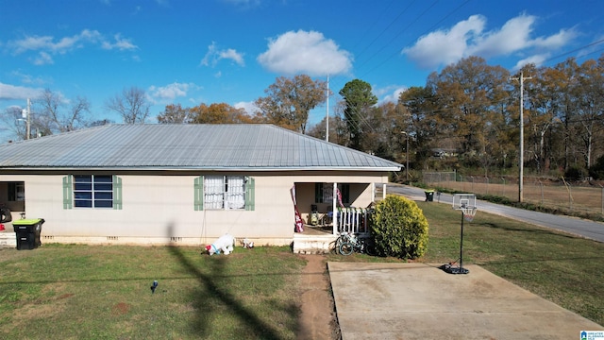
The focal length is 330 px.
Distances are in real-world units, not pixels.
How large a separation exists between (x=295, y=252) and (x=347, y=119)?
153 ft

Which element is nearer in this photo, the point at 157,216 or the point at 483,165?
the point at 157,216

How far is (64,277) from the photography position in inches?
300

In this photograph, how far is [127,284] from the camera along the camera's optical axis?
23.5 feet

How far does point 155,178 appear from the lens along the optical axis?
10.4 meters

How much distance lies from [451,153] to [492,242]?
4482 cm

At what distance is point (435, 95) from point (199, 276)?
153 feet

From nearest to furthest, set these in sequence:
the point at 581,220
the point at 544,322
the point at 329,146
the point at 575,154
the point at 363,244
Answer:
1. the point at 544,322
2. the point at 363,244
3. the point at 329,146
4. the point at 581,220
5. the point at 575,154

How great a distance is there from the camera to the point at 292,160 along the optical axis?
1057 cm

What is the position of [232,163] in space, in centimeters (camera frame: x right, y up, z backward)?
(-216, 19, -1037)

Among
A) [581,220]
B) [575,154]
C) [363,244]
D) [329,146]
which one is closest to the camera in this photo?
[363,244]

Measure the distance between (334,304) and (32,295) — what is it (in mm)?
5966

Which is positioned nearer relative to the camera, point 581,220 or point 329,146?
point 329,146

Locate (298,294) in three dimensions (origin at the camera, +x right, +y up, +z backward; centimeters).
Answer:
(-7, -256, -686)

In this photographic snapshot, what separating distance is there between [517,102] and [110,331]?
5204 cm

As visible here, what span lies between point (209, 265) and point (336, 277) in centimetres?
328

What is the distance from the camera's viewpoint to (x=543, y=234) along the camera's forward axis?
12.9 meters

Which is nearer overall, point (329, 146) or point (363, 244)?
point (363, 244)

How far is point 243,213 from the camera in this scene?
10.4m

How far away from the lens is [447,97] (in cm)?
4553

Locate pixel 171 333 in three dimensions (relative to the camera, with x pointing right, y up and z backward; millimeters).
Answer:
(-2033, -2546, -5176)

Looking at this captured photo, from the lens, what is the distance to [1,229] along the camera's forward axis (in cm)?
1073

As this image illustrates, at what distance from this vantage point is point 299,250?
9789mm
